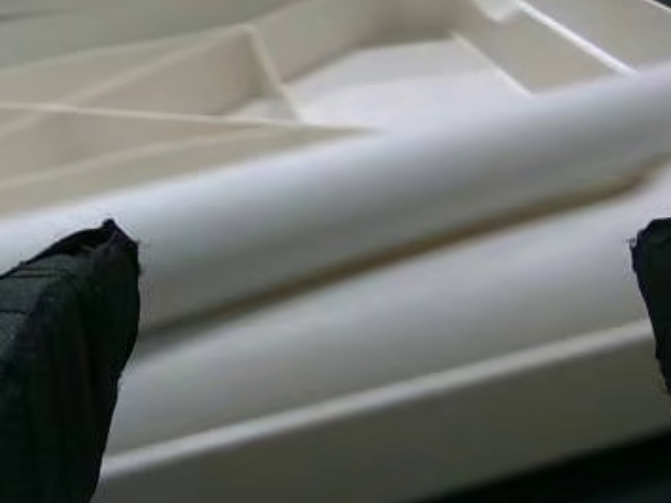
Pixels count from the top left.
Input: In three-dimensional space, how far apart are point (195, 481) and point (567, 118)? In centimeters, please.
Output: approx 10.9 centimeters
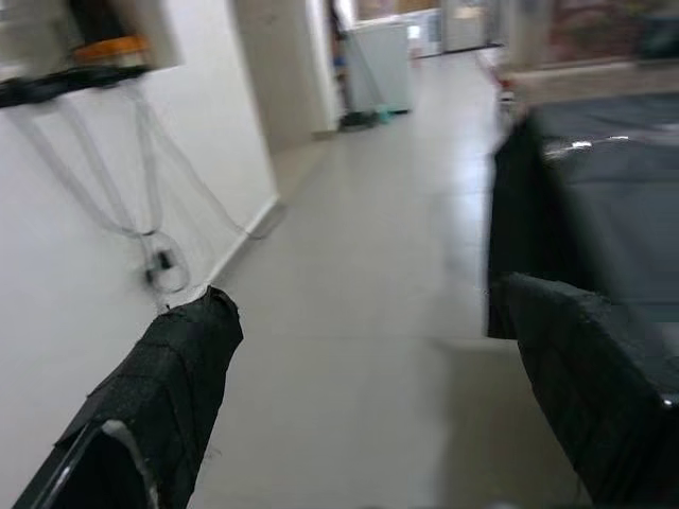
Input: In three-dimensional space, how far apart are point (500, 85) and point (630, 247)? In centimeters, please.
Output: approx 82.2 centimeters
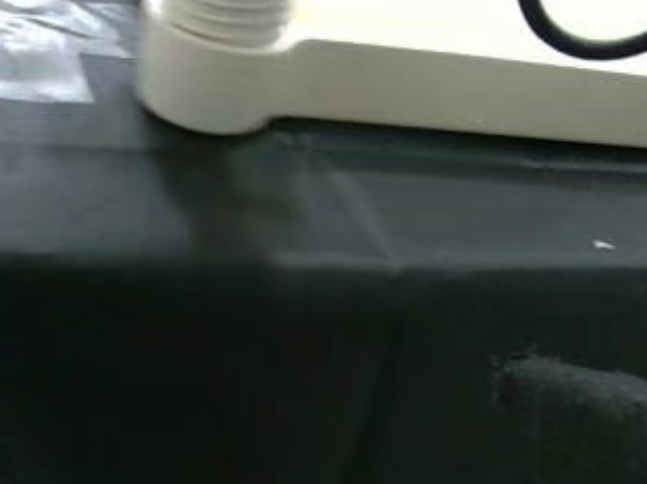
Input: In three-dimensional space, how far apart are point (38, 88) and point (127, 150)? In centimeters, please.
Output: approx 4.3 centimeters
